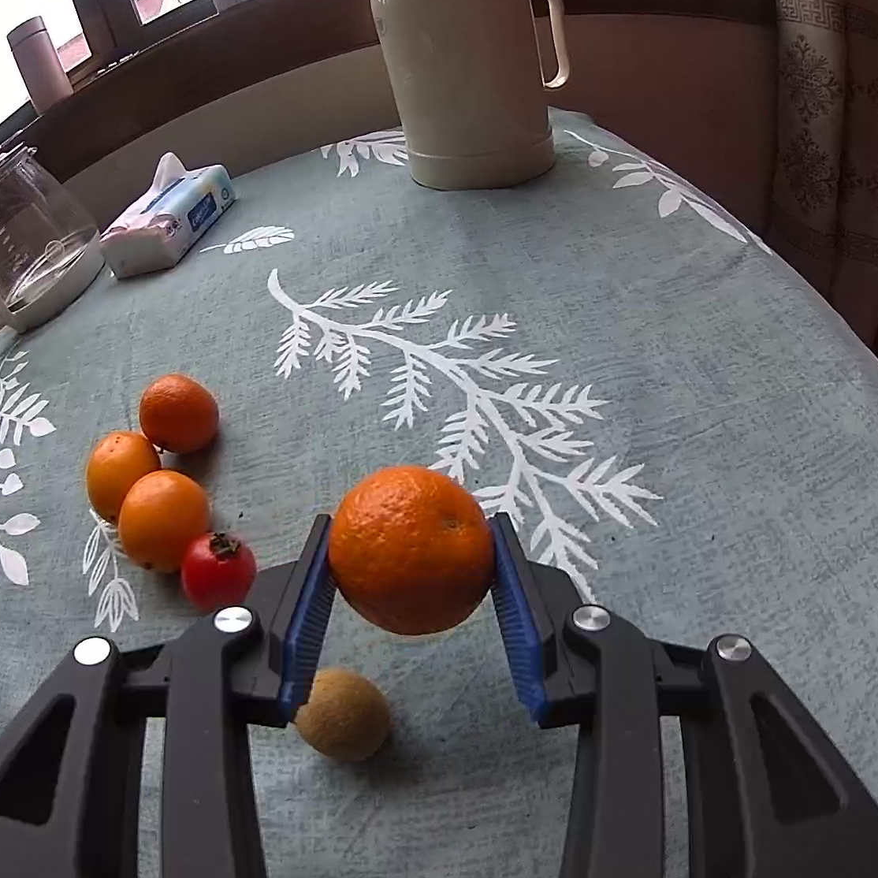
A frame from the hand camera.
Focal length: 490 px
Operator: Before I pick it up, is the orange near x=409, y=549 wider than 20 millimetres?
Robot: yes
Operator: Distance, the small brown fruit near x=344, y=715 to the orange near x=409, y=549?
Robot: 56 millimetres
Operator: Determine whether the small brown fruit near x=344, y=715 or the tomato near x=217, y=571 is closer to the camera.
Robot: the small brown fruit
Operator: Let me know the depth of the orange near x=409, y=549.
Robot: 94 millimetres
